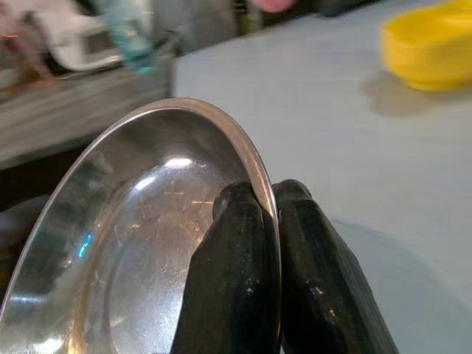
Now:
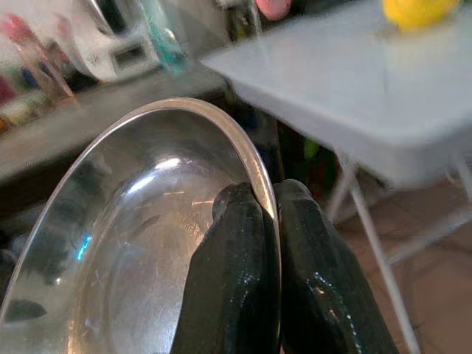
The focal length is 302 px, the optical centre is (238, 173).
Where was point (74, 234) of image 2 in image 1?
moved
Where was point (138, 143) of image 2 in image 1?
moved
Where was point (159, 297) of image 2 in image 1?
moved
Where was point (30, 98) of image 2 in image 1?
out of view
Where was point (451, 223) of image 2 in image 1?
out of view
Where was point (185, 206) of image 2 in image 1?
moved
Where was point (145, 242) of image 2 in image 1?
moved
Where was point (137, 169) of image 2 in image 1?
moved
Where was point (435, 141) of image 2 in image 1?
out of view
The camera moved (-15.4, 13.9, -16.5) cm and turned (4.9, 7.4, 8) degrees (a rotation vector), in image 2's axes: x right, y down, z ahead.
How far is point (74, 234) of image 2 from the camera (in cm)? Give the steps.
In image 1: it moved, so can't triangulate
Depth ≈ 17.8 cm
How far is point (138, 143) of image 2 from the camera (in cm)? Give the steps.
In image 1: it moved, so can't triangulate
Depth ≈ 16.5 cm
